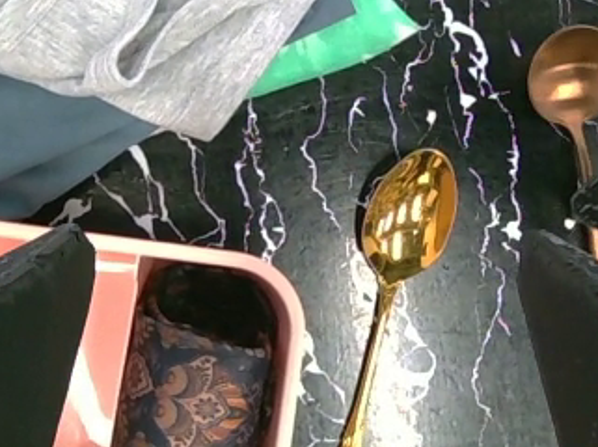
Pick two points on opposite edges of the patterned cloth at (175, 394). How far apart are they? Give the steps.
Real size ≈ 5.3 cm
Opposite edges: (124, 385), (267, 411)
Size in the image = sqrt((267 - 124)^2 + (411 - 385)^2) = 145 px
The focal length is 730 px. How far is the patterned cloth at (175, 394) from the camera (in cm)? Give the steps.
Depth = focal length * real size / size in the image = 730 * 5.3 / 145 = 26.7 cm
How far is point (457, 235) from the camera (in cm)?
36.5
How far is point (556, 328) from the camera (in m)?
0.13
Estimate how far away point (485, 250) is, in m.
0.37
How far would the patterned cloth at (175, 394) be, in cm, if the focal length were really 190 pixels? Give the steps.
Depth = focal length * real size / size in the image = 190 * 5.3 / 145 = 6.9 cm
